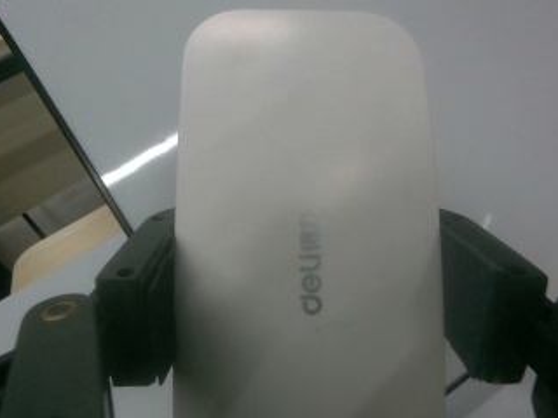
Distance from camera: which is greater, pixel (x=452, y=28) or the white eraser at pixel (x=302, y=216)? pixel (x=452, y=28)
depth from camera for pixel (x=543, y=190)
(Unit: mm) 182
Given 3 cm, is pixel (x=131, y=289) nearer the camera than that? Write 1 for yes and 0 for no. 0
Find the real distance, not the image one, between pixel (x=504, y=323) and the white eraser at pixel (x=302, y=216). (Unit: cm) 4.4
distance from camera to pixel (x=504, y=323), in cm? 7.2
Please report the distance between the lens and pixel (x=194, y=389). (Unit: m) 0.082
